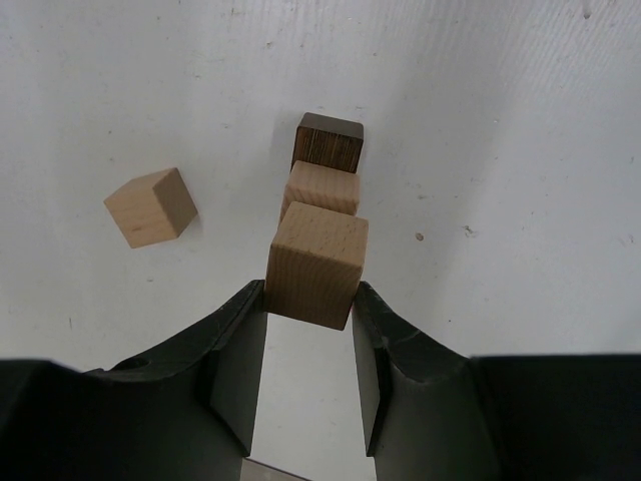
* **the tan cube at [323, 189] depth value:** 16 cm
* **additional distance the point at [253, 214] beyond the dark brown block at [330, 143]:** 5 cm
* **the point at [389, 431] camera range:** 7 cm
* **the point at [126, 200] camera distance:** 19 cm
